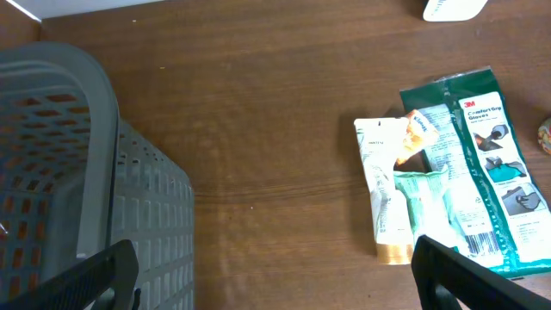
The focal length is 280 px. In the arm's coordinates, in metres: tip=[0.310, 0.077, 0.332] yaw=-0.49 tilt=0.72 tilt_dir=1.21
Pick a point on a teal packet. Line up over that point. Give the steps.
Teal packet: pixel (494, 201)
Where the gripper would land: (300, 235)
Error right in the image ≈ 0.274 m
Error up in the image ≈ 0.050 m
Image right, in the arm's axes = (cos(yaw), sin(yaw)) = (cos(-0.49), sin(-0.49)) = (0.882, -0.471)
Image up, in the arm's axes = (-sin(yaw), cos(yaw)) = (0.471, 0.882)
Move = error right * image right + error up * image up = 0.274 * (0.882, -0.471) + 0.050 * (0.471, 0.882) = (0.265, -0.085) m
New position = tip + move = (0.310, 0.077) + (0.265, -0.085) = (0.575, -0.008) m
Length of the move = sqrt(0.265^2 + (-0.085)^2) = 0.278 m
Already lined up (within 0.02 m)? 0.278 >= 0.02, so no
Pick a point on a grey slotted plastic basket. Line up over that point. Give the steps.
Grey slotted plastic basket: pixel (87, 176)
Where the gripper would land: (300, 235)
Error right in the image ≈ -0.124 m
Error up in the image ≈ 0.038 m
Image right, in the arm's axes = (cos(yaw), sin(yaw)) = (cos(-0.49), sin(-0.49)) = (0.882, -0.471)
Image up, in the arm's axes = (-sin(yaw), cos(yaw)) = (0.471, 0.882)
Move = error right * image right + error up * image up = -0.124 * (0.882, -0.471) + 0.038 * (0.471, 0.882) = (-0.091, 0.092) m
New position = tip + move = (0.310, 0.077) + (-0.091, 0.092) = (0.219, 0.169) m
Length of the move = sqrt((-0.091)^2 + 0.092^2) = 0.129 m
Already lined up (within 0.02 m)? 0.129 >= 0.02, so no
